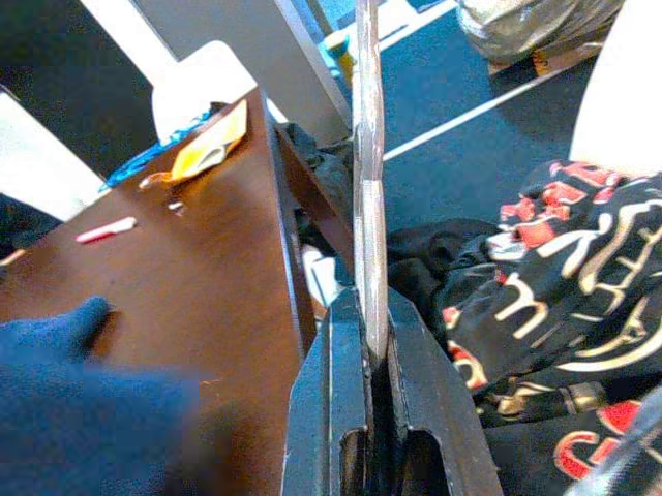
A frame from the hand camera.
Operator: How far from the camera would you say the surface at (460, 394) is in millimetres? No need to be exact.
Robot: About 71 mm
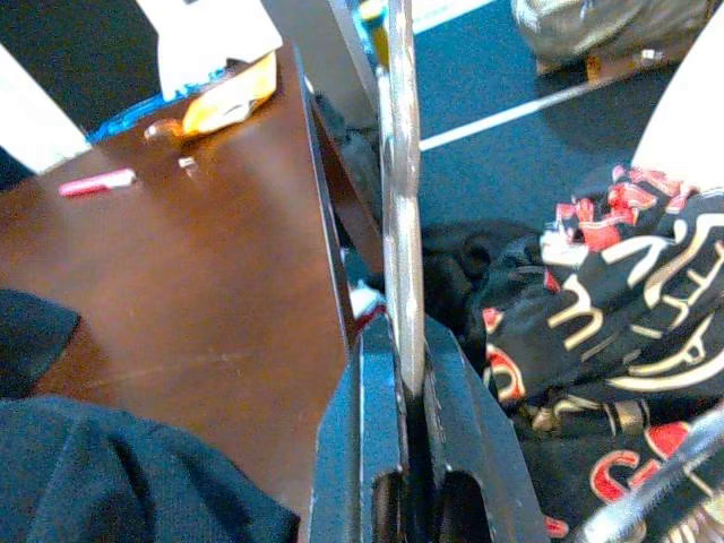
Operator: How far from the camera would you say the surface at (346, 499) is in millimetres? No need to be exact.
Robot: About 62 mm
